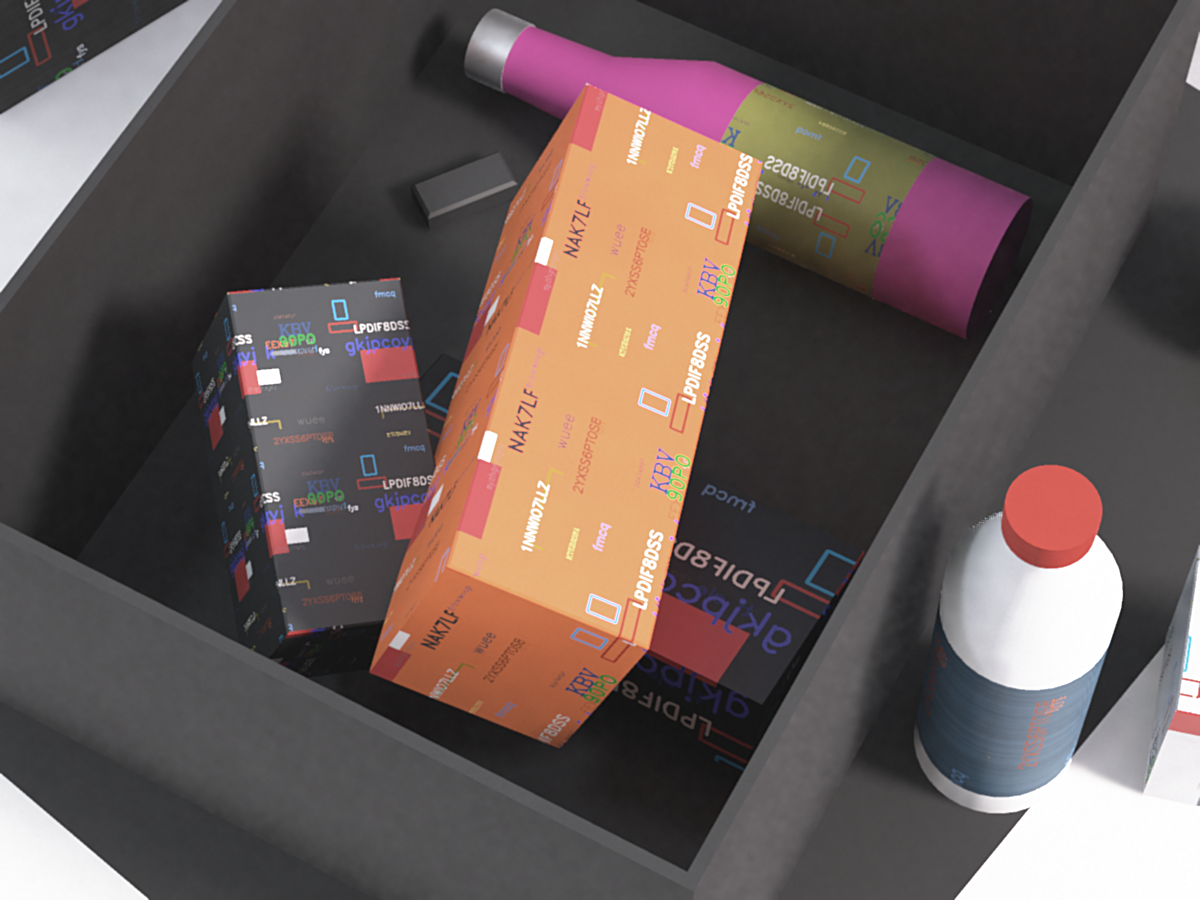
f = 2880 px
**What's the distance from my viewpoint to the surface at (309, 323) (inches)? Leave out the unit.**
38.3

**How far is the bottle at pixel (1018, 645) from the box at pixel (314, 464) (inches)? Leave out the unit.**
9.4

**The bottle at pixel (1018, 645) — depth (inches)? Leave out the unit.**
36.4

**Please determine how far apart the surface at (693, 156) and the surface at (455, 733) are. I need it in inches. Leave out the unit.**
9.1

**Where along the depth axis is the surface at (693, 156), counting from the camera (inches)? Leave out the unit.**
39.2

